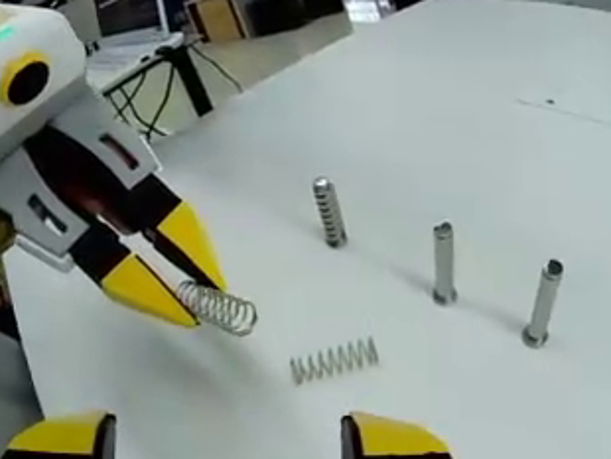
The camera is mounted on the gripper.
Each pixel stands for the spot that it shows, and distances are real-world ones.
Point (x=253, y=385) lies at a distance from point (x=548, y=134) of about 37.3 cm.
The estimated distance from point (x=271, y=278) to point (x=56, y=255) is 18.0 cm.
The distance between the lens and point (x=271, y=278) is 32.1 cm.
